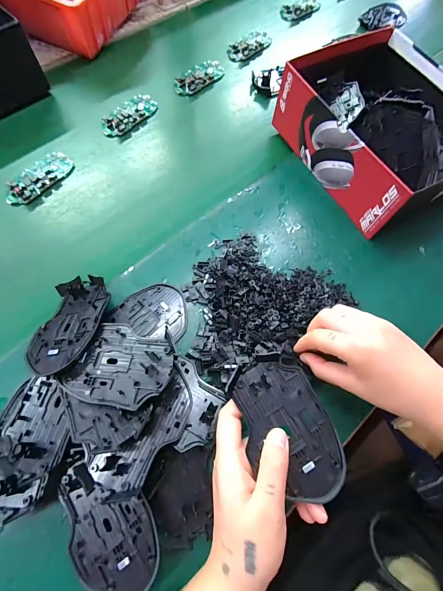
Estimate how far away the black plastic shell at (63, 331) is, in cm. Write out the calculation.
Endpoints: (92, 275), (44, 376)
Real size ~ 11.5 cm
Apparent size = sqrt((92 - 44)**2 + (376 - 275)**2) = 112 px
Focal length ~ 290 px
Distance from the camera = focal length * real size / apparent size = 290 * 11.5 / 112 = 29.8 cm
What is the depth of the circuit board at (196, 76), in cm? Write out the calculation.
Endpoints: (175, 92), (221, 64)
Real size ~ 8.9 cm
Apparent size = sqrt((221 - 175)**2 + (92 - 64)**2) = 54 px
Distance from the camera = focal length * real size / apparent size = 290 * 8.9 / 54 = 47.8 cm
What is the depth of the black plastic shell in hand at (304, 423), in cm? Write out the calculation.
Endpoints: (255, 356), (321, 504)
Real size ~ 13.5 cm
Apparent size = sqrt((321 - 255)**2 + (504 - 356)**2) = 162 px
Distance from the camera = focal length * real size / apparent size = 290 * 13.5 / 162 = 24.2 cm
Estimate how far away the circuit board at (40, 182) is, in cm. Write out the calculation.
Endpoints: (6, 202), (68, 158)
Real size ~ 10.4 cm
Apparent size = sqrt((68 - 6)**2 + (202 - 158)**2) = 76 px
Distance from the camera = focal length * real size / apparent size = 290 * 10.4 / 76 = 39.7 cm
